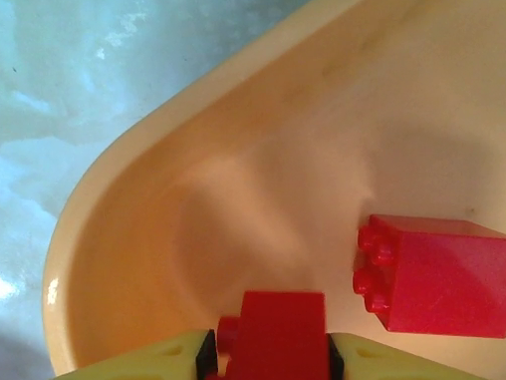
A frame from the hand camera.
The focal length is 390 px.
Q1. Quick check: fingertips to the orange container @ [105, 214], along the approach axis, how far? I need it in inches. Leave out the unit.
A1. 0.2

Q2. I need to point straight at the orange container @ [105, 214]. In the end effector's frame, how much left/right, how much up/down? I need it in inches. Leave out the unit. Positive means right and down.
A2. [-1.4, -1.3]

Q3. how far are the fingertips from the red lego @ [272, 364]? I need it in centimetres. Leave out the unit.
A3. 1.4

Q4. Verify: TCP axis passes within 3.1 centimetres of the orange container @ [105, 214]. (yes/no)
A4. No.

